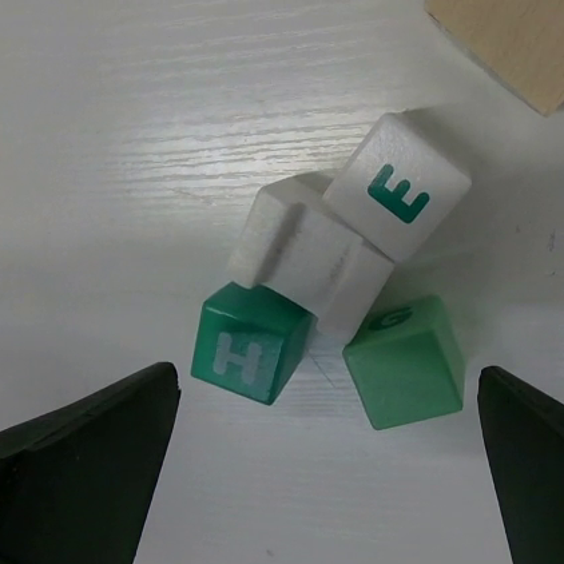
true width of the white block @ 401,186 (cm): 2.9
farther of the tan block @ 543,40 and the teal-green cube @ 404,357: teal-green cube
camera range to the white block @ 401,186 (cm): 13.9
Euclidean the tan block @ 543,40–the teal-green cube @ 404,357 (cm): 9.0
